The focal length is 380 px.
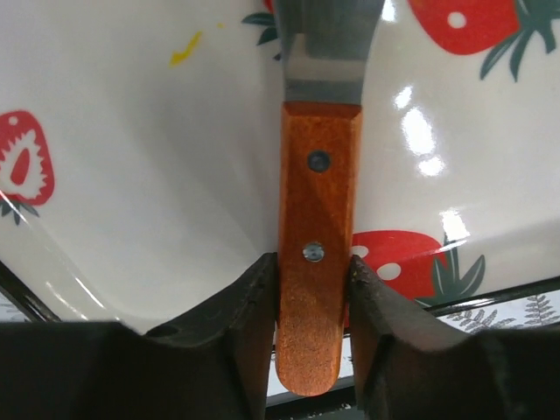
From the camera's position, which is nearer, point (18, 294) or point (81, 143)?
point (81, 143)

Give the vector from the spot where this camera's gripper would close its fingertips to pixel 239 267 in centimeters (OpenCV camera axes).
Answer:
(-2.9, 0.3, 0.9)

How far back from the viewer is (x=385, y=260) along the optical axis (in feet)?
0.484

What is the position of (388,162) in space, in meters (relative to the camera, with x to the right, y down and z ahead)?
(0.037, -0.016, 0.126)

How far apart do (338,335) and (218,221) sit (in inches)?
2.42

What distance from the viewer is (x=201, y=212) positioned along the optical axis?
0.476ft

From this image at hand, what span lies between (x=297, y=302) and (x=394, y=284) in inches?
1.76

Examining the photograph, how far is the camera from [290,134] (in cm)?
10.7

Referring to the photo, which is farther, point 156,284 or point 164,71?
point 156,284

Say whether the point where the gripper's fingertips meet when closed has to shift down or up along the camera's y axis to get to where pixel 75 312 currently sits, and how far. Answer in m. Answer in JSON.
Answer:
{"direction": "down", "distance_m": 0.025}

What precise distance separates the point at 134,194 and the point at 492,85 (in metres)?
0.127

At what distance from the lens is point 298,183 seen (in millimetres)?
113

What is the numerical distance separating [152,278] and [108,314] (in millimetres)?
32

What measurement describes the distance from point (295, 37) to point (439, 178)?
0.067 m

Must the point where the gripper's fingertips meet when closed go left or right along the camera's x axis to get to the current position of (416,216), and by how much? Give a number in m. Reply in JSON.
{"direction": "right", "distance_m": 0.039}

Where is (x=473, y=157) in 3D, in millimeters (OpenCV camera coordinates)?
(66, -18, 122)

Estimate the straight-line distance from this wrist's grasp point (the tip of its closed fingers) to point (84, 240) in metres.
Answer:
0.091

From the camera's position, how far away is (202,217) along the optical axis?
14.6 centimetres

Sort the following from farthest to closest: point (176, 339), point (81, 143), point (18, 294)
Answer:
point (18, 294), point (81, 143), point (176, 339)

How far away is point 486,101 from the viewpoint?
0.366 ft

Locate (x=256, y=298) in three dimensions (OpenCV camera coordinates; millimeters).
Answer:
(-6, 23, 97)

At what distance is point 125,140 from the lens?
0.133 meters

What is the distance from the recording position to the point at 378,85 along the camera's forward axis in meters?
0.113

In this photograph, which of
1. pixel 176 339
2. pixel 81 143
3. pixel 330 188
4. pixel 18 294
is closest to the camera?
pixel 176 339

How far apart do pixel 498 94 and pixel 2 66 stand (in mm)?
154

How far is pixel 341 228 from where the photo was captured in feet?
0.384

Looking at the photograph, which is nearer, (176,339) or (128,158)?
(176,339)
